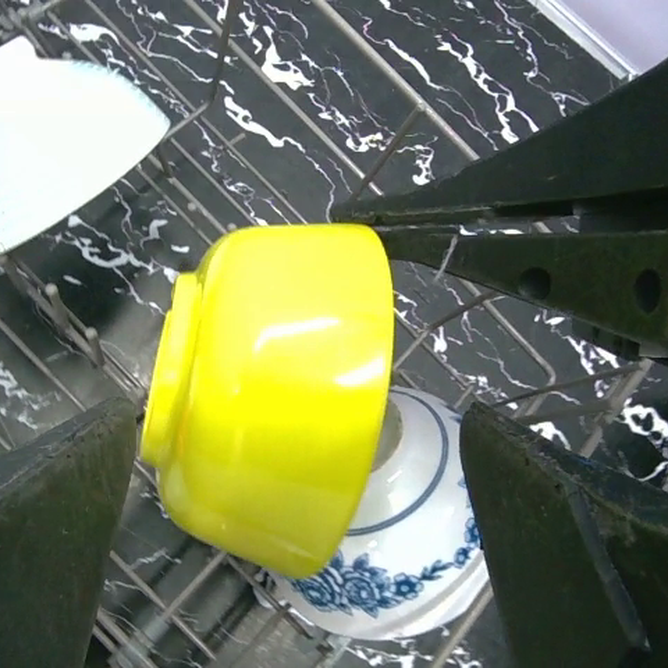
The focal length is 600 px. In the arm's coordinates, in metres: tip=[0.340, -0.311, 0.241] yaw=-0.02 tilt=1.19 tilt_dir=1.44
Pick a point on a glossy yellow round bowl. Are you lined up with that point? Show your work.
Glossy yellow round bowl: at (269, 390)
Spot straight below the gripper: (295, 411)
Error right in the image ≈ -0.008 m
Error up in the image ≈ 0.003 m
Image right, in the arm's axes = (cos(yaw), sin(yaw)) = (cos(-0.02), sin(-0.02)) = (1.000, -0.020)
Image up, in the arm's axes = (-sin(yaw), cos(yaw)) = (0.020, 1.000)
Move = error right * image right + error up * image up = -0.008 * (1.000, -0.020) + 0.003 * (0.020, 1.000) = (-0.008, 0.003) m
Goal = tip + move = (0.340, -0.311) + (-0.008, 0.003) = (0.332, -0.308) m
Distance to move = sqrt((-0.008)^2 + 0.003^2) = 0.009 m
Lined up (within 0.02 m)? 0.009 < 0.02, so yes
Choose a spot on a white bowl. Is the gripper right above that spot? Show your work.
White bowl: at (52, 128)
Spot straight below the gripper: (295, 411)
Error right in the image ≈ -0.078 m
Error up in the image ≈ 0.116 m
Image right, in the arm's axes = (cos(yaw), sin(yaw)) = (cos(-0.02), sin(-0.02)) = (1.000, -0.020)
Image up, in the arm's axes = (-sin(yaw), cos(yaw)) = (0.020, 1.000)
Move = error right * image right + error up * image up = -0.078 * (1.000, -0.020) + 0.116 * (0.020, 1.000) = (-0.076, 0.118) m
Goal = tip + move = (0.340, -0.311) + (-0.076, 0.118) = (0.264, -0.193) m
Distance to move = sqrt((-0.076)^2 + 0.118^2) = 0.140 m
Lined up (within 0.02 m)? 0.140 >= 0.02, so no
